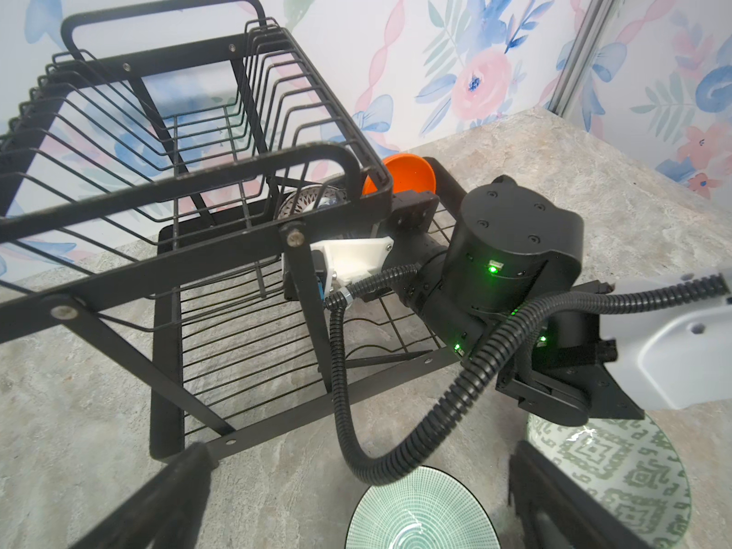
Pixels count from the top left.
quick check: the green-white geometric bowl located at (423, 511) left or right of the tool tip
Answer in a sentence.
To bring the tool in line with the green-white geometric bowl located at (423, 511), nudge it right.

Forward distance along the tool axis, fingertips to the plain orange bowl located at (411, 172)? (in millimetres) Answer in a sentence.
The approach depth from the fingertips to the plain orange bowl located at (411, 172) is about 384 mm.

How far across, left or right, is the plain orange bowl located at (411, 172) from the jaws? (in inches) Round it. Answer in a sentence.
The arm's lateral step to align the jaws with the plain orange bowl located at (411, 172) is 3 in right.

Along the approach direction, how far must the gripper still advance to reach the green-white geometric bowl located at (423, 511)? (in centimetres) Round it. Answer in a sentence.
Along the tool axis, the green-white geometric bowl located at (423, 511) sits beyond the tool tip by 10 cm.

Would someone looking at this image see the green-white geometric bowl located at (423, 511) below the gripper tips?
Yes.

